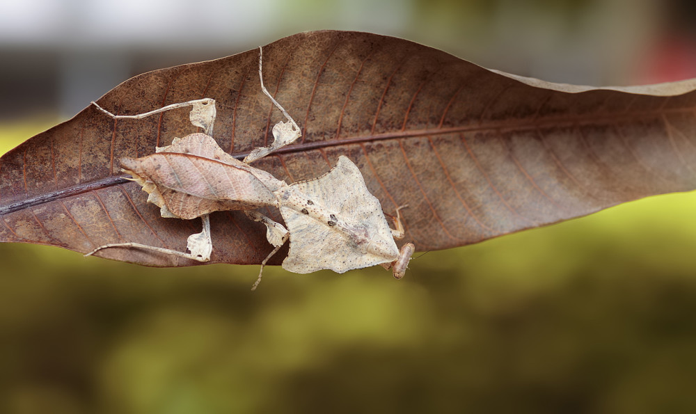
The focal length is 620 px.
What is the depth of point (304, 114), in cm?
12.7
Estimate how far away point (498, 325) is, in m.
0.121
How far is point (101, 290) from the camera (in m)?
0.116
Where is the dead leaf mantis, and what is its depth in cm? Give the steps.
Pixel: (236, 184)
Edge pixels: (94, 103), (414, 248)
Size in the image = √((414 − 94)² + (248 − 103)²) = 351 px
Physical size ≈ 7.3 cm
Depth = focal length × physical size / size in the image = 620 × 7.3 / 351 = 12.9 cm
